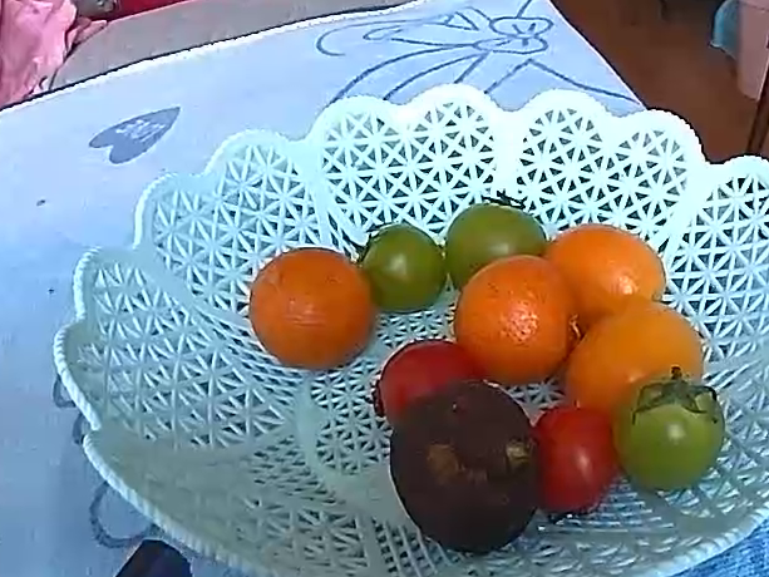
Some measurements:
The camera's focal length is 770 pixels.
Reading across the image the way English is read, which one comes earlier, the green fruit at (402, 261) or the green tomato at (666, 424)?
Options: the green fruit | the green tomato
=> the green fruit
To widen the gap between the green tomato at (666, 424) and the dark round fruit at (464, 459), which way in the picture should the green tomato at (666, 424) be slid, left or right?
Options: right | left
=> right
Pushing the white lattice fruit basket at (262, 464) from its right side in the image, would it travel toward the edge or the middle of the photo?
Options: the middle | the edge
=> the edge
